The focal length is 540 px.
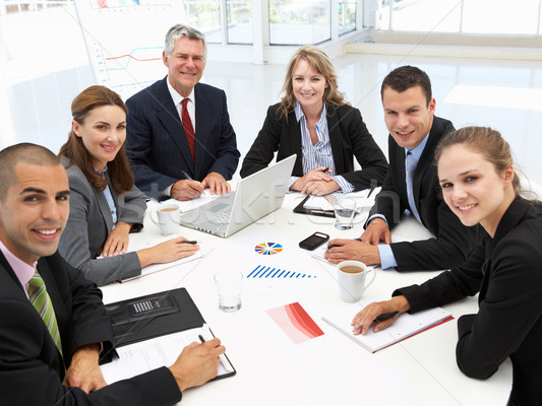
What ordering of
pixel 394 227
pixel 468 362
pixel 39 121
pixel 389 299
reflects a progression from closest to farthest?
pixel 468 362, pixel 389 299, pixel 394 227, pixel 39 121

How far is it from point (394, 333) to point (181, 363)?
645 millimetres

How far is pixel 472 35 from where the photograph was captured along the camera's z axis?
11260mm

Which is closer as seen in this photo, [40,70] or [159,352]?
[159,352]

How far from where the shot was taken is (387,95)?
7.81 feet

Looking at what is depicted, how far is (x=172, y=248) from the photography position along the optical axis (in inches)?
83.6

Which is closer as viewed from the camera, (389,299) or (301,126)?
(389,299)

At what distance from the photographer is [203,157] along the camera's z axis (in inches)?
134

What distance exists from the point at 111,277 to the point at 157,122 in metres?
1.48

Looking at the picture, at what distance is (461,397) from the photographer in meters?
1.37

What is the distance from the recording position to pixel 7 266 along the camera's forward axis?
1308 millimetres

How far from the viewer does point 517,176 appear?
1.58 meters

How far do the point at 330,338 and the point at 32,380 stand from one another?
32.7 inches

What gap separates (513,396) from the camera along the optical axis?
153 centimetres

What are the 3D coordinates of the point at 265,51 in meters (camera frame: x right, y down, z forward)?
(-0.10, -2.87, 10.11)

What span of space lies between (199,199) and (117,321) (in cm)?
115

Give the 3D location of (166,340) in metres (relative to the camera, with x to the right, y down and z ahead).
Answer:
(-0.32, 0.42, 1.61)

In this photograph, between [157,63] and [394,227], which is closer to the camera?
[394,227]

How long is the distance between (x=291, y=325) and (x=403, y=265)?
55cm

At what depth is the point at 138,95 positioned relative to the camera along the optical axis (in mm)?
3228

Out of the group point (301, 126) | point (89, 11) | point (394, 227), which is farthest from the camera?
point (89, 11)

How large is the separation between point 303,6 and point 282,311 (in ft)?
29.8

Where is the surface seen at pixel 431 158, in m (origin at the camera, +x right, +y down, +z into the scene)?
(0.69, -0.19, 2.32)
